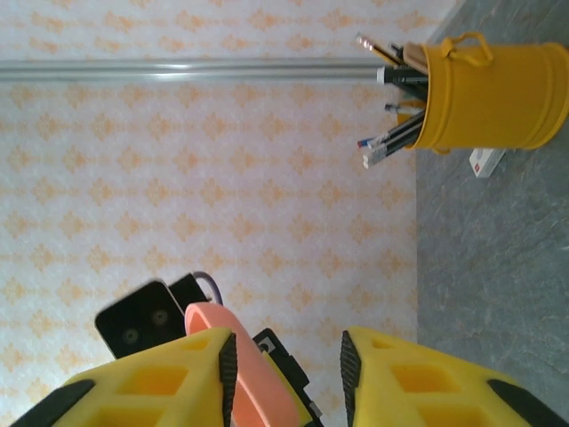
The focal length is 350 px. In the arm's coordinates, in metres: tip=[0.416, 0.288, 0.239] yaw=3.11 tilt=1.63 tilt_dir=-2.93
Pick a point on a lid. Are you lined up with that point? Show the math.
Lid: at (253, 374)
Going straight down, the gripper lands: right of the picture
Error right in the picture ≈ -0.002 m
Error up in the picture ≈ 0.018 m
Picture right, in the arm's axes = (cos(yaw), sin(yaw)) = (cos(3.11), sin(3.11)) = (-1.000, 0.032)
Picture up, in the arm's axes = (-sin(yaw), cos(yaw)) = (-0.032, -1.000)
Move = error right × picture right + error up × picture up = -0.002 × (-1.000, 0.032) + 0.018 × (-0.032, -1.000) = (0.001, -0.018) m
New position = tip + move = (0.416, 0.288) + (0.001, -0.018) = (0.417, 0.270) m
Distance to move = √(0.001² + (-0.018)²) = 0.018 m
Lined up (within 0.02 m)? 0.018 < 0.02, so yes
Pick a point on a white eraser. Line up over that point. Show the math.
White eraser: at (484, 162)
Going straight down, the gripper lands: right of the picture
Error right in the picture ≈ 0.289 m (measured in the arm's xy plane; from this camera angle, the point appears left of the landing spot)
Error up in the picture ≈ 0.116 m
Picture right, in the arm's axes = (cos(yaw), sin(yaw)) = (cos(3.11), sin(3.11)) = (-1.000, 0.032)
Picture up, in the arm's axes = (-sin(yaw), cos(yaw)) = (-0.032, -1.000)
Move = error right × picture right + error up × picture up = 0.289 × (-1.000, 0.032) + 0.116 × (-0.032, -1.000) = (-0.293, -0.107) m
New position = tip + move = (0.416, 0.288) + (-0.293, -0.107) = (0.123, 0.181) m
Distance to move = √((-0.293)² + (-0.107)²) = 0.312 m
Lined up already (within 0.02 m)? 0.312 ≥ 0.02, so no
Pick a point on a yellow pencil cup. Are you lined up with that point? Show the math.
Yellow pencil cup: at (489, 89)
Going straight down, the gripper lands: right of the picture
Error right in the picture ≈ 0.237 m (measured in the arm's xy plane; from this camera angle, the point appears left of the landing spot)
Error up in the picture ≈ 0.016 m
Picture right, in the arm's axes = (cos(yaw), sin(yaw)) = (cos(3.11), sin(3.11)) = (-1.000, 0.032)
Picture up, in the arm's axes = (-sin(yaw), cos(yaw)) = (-0.032, -1.000)
Move = error right × picture right + error up × picture up = 0.237 × (-1.000, 0.032) + 0.016 × (-0.032, -1.000) = (-0.238, -0.008) m
New position = tip + move = (0.416, 0.288) + (-0.238, -0.008) = (0.178, 0.280) m
Distance to move = √((-0.238)² + (-0.008)²) = 0.238 m
Lined up (within 0.02 m)? 0.238 ≥ 0.02, so no
